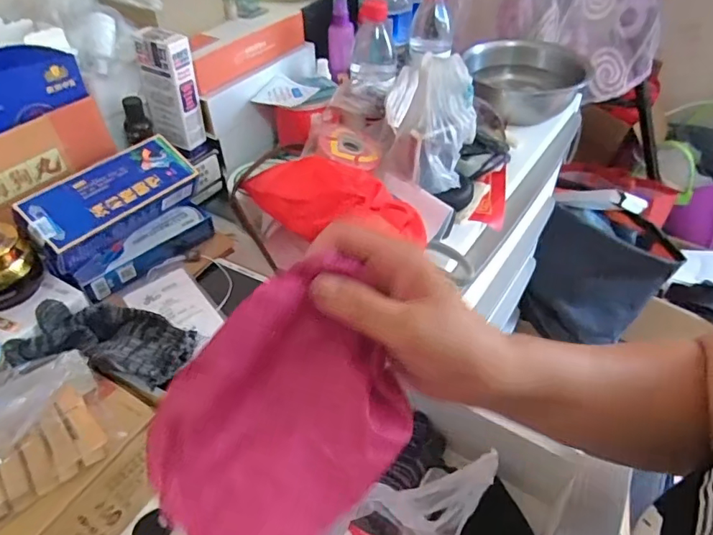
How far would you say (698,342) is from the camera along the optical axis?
375 millimetres

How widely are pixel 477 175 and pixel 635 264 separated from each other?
71.8 cm

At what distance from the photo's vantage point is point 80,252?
0.451 m

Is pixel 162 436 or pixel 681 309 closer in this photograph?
pixel 162 436

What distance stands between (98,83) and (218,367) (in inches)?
16.88

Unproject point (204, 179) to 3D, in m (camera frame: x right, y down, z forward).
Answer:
(-0.187, -0.108, 0.625)

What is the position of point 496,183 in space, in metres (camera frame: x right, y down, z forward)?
(0.190, -0.114, 0.695)

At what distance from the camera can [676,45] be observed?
1560 millimetres

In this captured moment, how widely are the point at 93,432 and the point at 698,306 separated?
57.22 inches

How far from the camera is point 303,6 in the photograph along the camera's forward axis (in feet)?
2.261

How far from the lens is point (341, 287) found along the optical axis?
0.261 metres

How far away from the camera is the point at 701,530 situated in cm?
24.8

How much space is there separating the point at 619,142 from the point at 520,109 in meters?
0.895

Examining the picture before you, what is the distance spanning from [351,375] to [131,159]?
35.1 cm

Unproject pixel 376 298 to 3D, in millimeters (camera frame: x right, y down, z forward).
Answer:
(10, 16, 262)

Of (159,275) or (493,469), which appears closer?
(493,469)

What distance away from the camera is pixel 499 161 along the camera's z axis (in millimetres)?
680

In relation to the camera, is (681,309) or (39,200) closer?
(39,200)

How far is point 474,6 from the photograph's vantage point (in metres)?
0.844

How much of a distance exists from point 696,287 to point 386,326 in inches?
57.84

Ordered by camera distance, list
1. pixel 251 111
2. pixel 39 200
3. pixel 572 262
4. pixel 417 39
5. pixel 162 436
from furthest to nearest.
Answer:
pixel 572 262
pixel 417 39
pixel 251 111
pixel 39 200
pixel 162 436

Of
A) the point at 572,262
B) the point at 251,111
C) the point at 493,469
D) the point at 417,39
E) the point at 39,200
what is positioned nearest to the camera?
the point at 493,469

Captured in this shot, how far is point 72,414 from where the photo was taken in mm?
351
